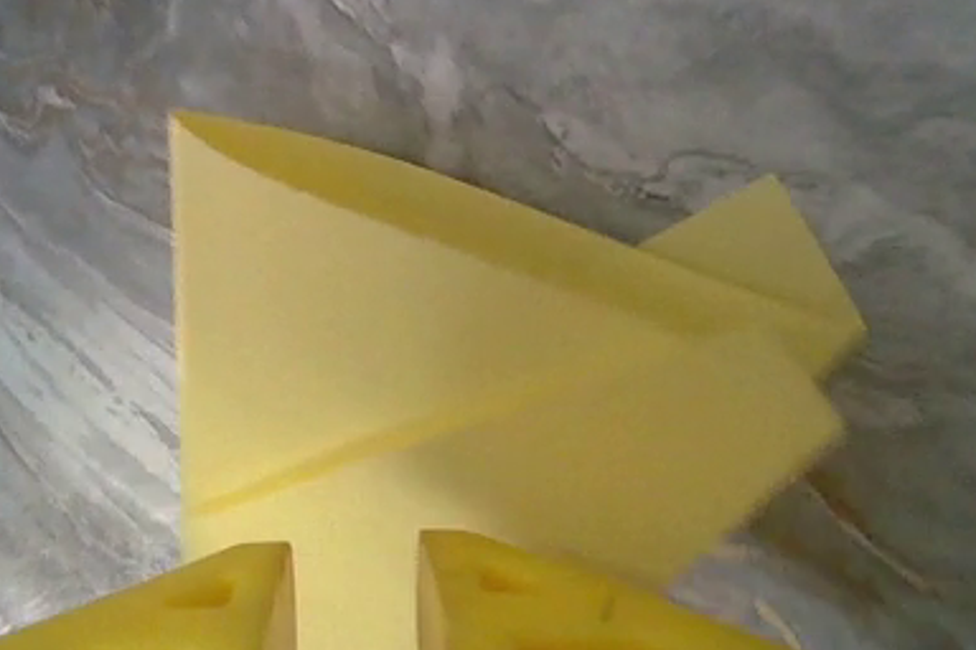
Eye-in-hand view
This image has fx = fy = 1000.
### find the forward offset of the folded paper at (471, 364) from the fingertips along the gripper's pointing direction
2.8 centimetres.

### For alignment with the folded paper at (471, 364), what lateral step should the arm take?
Right 1.4 centimetres.

